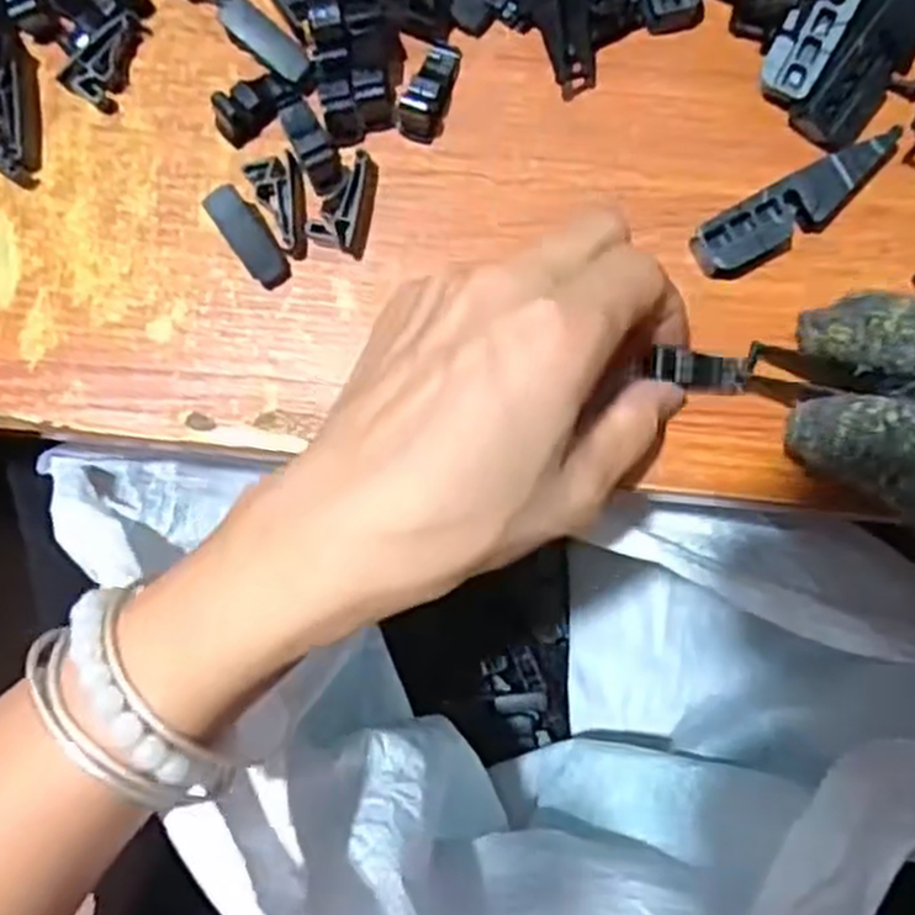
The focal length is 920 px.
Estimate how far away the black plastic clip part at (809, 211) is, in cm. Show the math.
Endpoints: (691, 253), (903, 133)
Real size ≈ 7.2 cm
Size in the image = sqrt((903 - 691)^2 + (253 - 133)^2) = 244 px
Depth = focal length * real size / size in the image = 920 * 7.2 / 244 = 27.1 cm
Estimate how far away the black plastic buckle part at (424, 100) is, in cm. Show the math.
Endpoints: (442, 44), (411, 140)
Real size ≈ 3.1 cm
Size in the image = sqrt((442 - 411)^2 + (140 - 44)^2) = 101 px
Depth = focal length * real size / size in the image = 920 * 3.1 / 101 = 28.2 cm
